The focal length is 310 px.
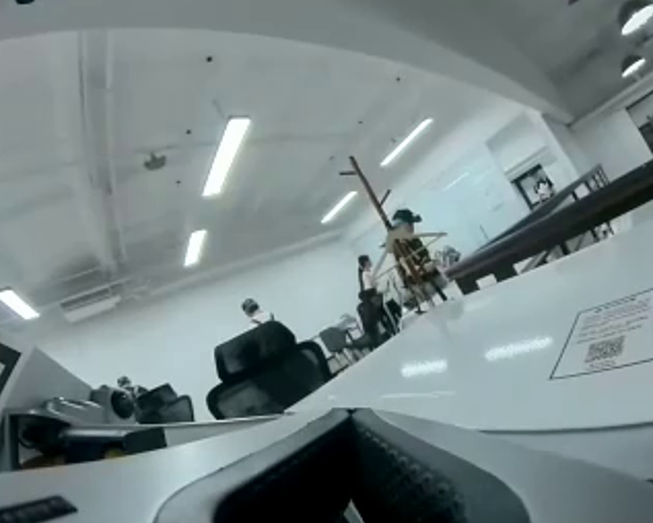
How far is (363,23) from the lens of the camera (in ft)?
4.07

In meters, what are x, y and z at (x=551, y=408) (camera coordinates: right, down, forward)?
(0.082, 0.056, 0.093)

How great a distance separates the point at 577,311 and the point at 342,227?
5.20 metres

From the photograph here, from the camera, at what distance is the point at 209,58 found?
2342 mm

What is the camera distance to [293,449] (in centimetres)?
7.8

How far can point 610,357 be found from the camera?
0.09 m

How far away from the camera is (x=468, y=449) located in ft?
0.23

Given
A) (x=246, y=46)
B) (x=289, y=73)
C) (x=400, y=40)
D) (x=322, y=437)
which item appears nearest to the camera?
(x=322, y=437)

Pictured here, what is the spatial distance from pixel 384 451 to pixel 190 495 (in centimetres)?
5.4

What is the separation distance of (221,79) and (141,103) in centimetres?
75.2

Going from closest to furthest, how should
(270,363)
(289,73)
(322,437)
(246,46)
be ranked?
(322,437) < (270,363) < (246,46) < (289,73)

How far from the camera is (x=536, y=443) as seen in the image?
0.09 metres

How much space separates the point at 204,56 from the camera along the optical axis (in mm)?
2307

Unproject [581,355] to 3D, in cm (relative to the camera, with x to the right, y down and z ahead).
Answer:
(11.2, 4.3, 10.9)

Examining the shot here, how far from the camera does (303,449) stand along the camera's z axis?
0.262 ft

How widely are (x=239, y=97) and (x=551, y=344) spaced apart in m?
3.35

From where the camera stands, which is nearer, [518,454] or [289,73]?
[518,454]

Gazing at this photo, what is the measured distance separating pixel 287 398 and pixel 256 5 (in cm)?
150.5

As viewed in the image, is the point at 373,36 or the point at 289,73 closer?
the point at 373,36

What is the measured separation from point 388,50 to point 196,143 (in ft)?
7.85

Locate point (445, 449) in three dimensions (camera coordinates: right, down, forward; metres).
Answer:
(0.031, 0.051, 0.073)

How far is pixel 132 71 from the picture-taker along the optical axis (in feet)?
6.84

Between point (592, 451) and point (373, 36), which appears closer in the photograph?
point (592, 451)
